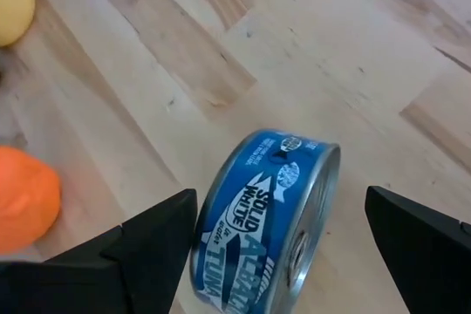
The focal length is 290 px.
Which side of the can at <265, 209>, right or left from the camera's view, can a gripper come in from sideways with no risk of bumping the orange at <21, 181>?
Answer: right
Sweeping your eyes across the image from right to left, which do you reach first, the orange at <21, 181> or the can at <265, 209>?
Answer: the can
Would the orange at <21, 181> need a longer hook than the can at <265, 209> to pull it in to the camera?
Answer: yes
